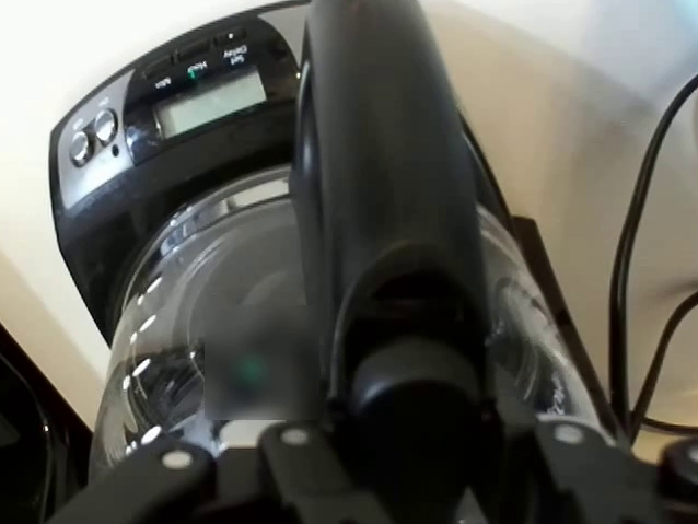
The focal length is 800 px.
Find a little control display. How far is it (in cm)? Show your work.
Position in the image: (189, 111)
Opposite edges: (159, 123), (262, 82)
Size in pixels = √((262 - 159)² + (123 - 82)²) = 111 px
Real size ≈ 3.6 cm
Depth = focal length × real size / size in pixels = 800 × 3.6 / 111 = 25.9 cm
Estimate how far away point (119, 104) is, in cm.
27.4
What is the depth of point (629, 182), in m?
0.325
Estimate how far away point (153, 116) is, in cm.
26.3
